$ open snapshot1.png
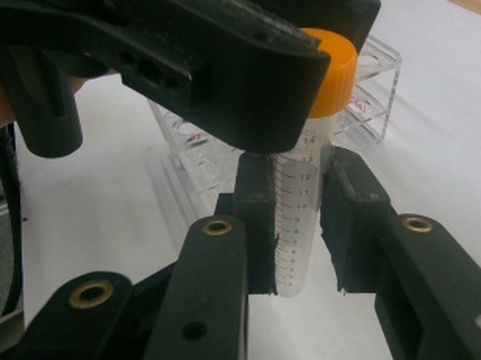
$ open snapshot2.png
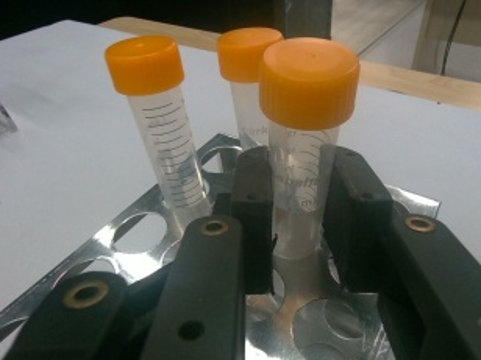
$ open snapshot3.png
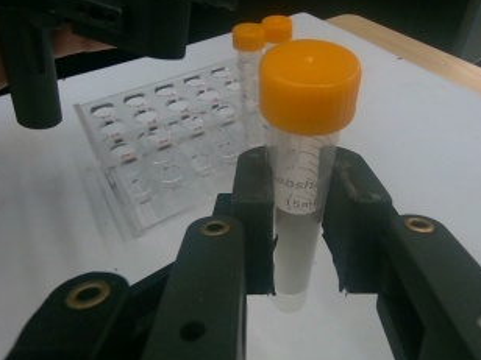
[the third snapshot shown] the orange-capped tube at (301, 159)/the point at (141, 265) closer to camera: The orange-capped tube at (301, 159)
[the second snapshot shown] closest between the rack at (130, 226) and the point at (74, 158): The rack at (130, 226)
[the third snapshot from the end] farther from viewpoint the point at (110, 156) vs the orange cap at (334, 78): The point at (110, 156)
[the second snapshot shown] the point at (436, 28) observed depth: 50 in
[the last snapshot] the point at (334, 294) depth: 8 in
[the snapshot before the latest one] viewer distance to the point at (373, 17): 102 in
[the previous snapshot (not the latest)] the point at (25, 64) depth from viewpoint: 18 in
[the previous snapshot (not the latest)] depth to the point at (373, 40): 88 in
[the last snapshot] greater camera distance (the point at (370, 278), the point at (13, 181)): The point at (13, 181)
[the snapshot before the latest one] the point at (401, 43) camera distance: 86 in
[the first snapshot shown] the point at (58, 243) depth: 10 in
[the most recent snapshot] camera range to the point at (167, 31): 5 in
